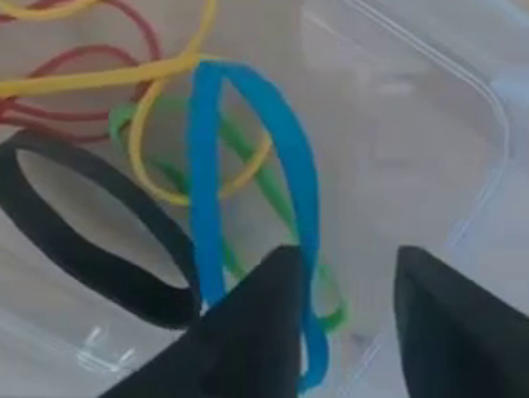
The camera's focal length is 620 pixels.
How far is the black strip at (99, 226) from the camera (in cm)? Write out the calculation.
Actual size ≈ 2.4 cm
Opposite edges: (64, 269), (134, 185)
Size in the image = sqrt((134 - 64)^2 + (269 - 185)^2) = 109 px
Depth = focal length * actual size / size in the image = 620 * 2.4 / 109 = 13.7 cm
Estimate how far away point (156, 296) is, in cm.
14.1
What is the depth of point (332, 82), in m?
0.15
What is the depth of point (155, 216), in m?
0.14
